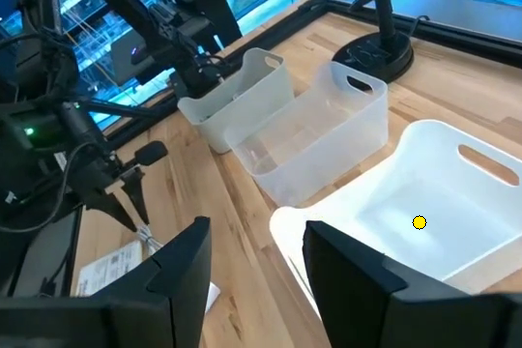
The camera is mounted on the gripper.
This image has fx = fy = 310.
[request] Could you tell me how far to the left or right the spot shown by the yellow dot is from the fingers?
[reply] 182 millimeters to the right.
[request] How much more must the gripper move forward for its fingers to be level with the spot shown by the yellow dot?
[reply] It's 188 millimeters.
